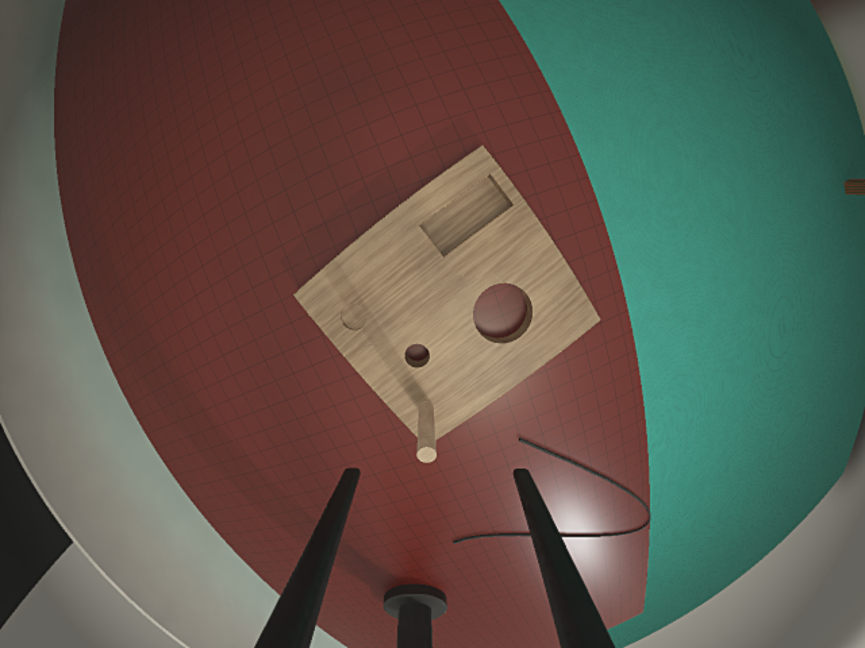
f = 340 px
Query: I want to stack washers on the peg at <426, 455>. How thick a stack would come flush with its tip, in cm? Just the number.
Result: 7.0
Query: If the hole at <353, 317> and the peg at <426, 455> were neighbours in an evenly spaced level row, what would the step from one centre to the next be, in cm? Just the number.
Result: 9.7
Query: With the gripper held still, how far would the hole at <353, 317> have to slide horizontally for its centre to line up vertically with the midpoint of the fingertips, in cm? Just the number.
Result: 6.5
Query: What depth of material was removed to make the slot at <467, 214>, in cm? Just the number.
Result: 1.1
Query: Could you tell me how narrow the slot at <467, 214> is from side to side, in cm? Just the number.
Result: 3.1
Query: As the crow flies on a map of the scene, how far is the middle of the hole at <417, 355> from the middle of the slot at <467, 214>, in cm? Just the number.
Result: 11.8
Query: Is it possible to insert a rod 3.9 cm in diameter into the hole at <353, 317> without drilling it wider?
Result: No
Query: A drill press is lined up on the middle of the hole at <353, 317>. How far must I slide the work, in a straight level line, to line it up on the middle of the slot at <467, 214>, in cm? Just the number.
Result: 11.8
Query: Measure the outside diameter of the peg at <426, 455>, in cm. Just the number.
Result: 1.3
